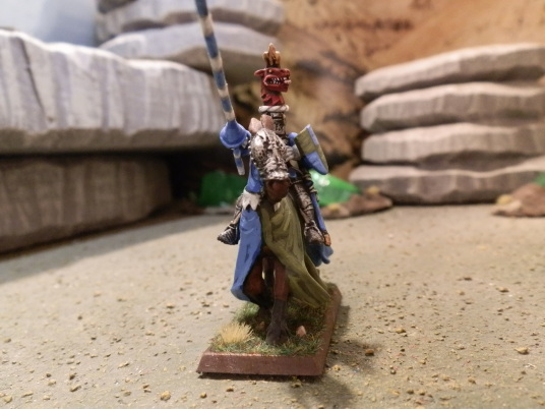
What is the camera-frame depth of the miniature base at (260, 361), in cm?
10.9
